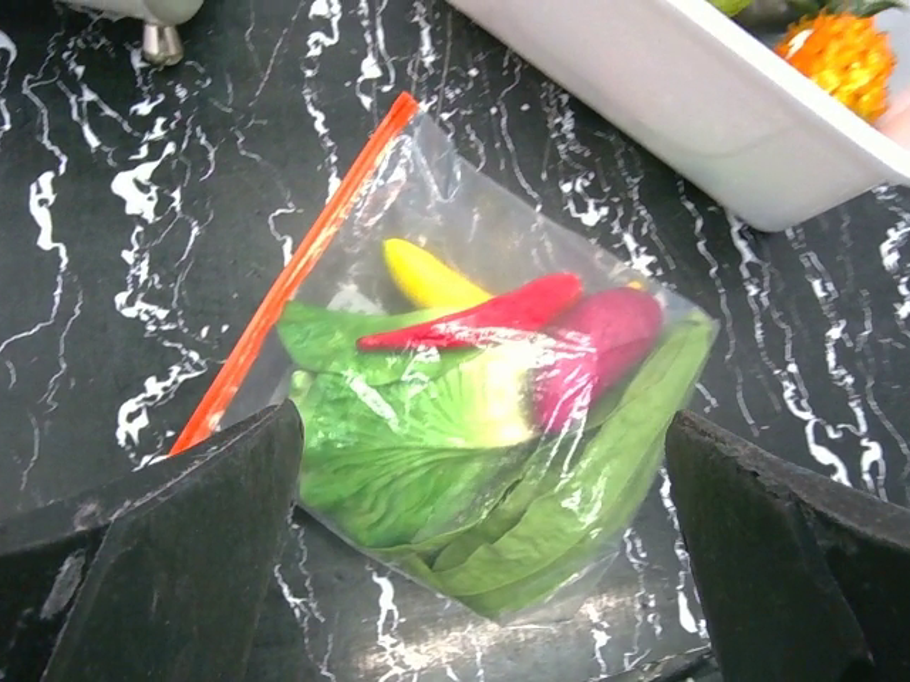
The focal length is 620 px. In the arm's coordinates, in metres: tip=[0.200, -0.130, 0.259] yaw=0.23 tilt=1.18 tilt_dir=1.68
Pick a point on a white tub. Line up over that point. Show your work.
White tub: pixel (656, 60)
Spot straight below the gripper: (397, 477)
Error right in the picture ~ 0.157 m
Error up in the picture ~ 0.272 m
Picture right, in the arm's axes = (cos(yaw), sin(yaw)) = (cos(0.23), sin(0.23)) = (0.974, 0.228)
Picture up, in the arm's axes = (-sin(yaw), cos(yaw)) = (-0.228, 0.974)
Move = error right * picture right + error up * picture up = 0.157 * (0.974, 0.228) + 0.272 * (-0.228, 0.974) = (0.091, 0.301) m
Goal = tip + move = (0.200, -0.130) + (0.091, 0.301) = (0.291, 0.171) m
Distance to move = sqrt(0.091**2 + 0.301**2) = 0.314 m
Lined up already (within 0.02 m)? 0.314 >= 0.02, so no
